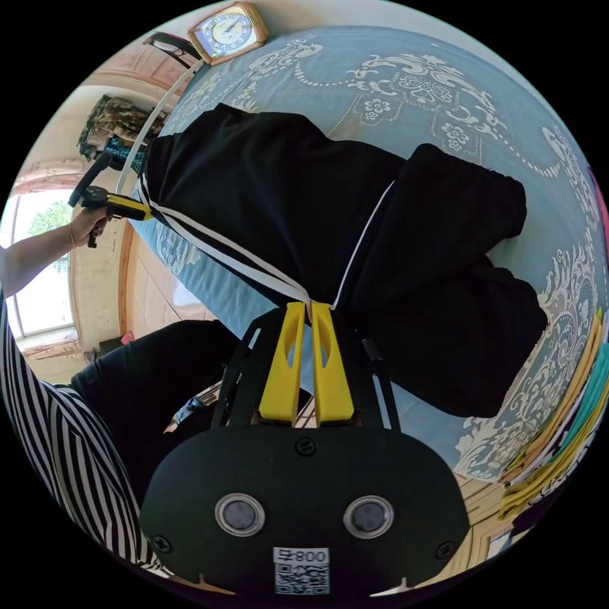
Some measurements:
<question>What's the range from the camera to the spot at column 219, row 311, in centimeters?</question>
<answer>22.8 cm</answer>
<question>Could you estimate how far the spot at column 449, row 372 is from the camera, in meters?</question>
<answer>0.121 m</answer>
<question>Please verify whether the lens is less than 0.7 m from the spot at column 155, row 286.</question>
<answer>no</answer>
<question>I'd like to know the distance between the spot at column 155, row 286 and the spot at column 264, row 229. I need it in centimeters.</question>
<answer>178.7 cm</answer>
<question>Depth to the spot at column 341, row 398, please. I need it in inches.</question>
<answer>2.5 in</answer>
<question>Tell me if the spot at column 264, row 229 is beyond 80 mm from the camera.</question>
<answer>yes</answer>
